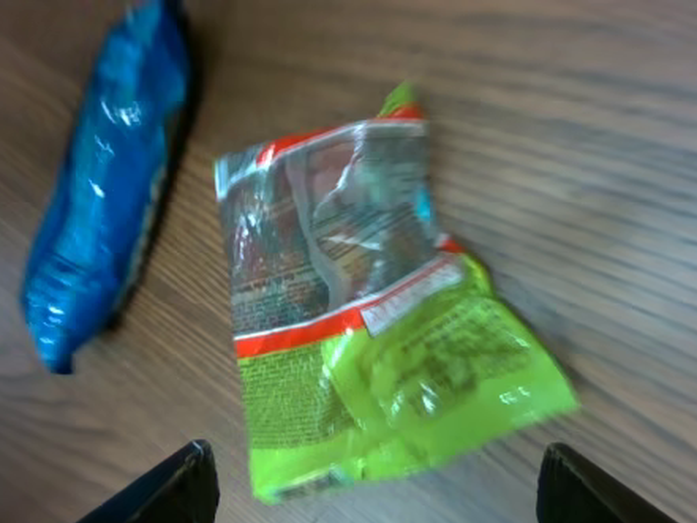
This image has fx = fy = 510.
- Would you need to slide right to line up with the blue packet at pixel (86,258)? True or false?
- False
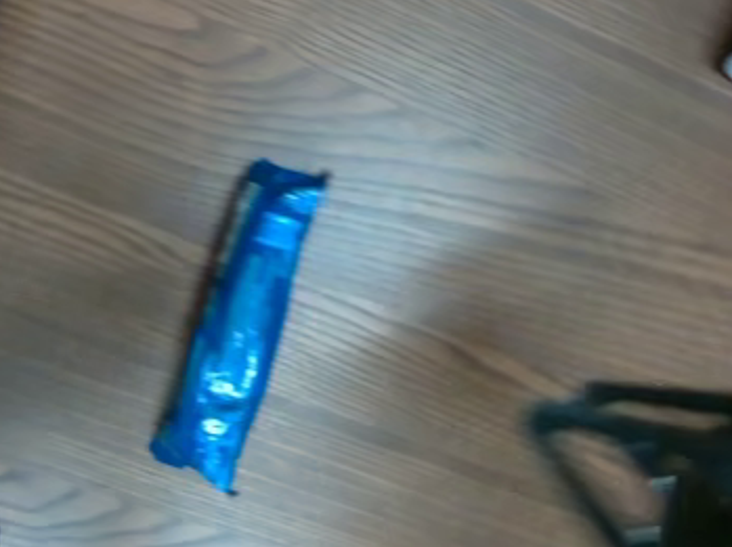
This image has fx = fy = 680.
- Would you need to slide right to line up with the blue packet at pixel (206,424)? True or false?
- False
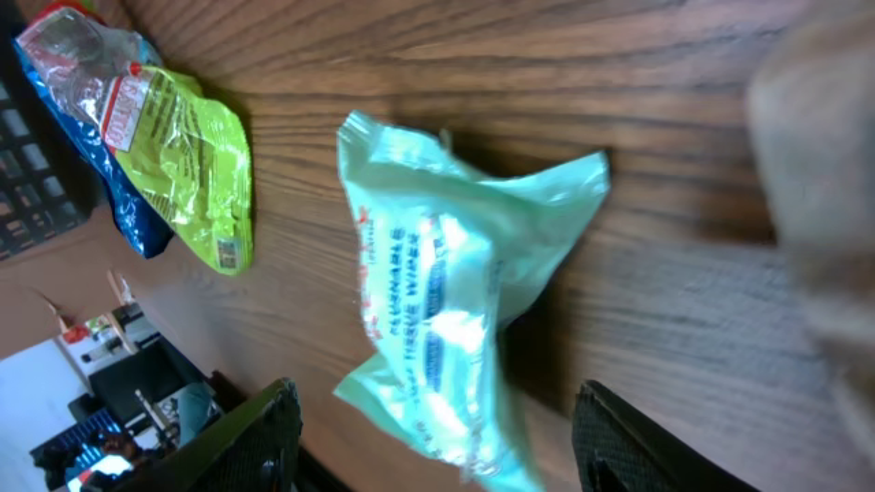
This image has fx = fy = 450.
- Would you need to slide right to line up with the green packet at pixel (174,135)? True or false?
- False
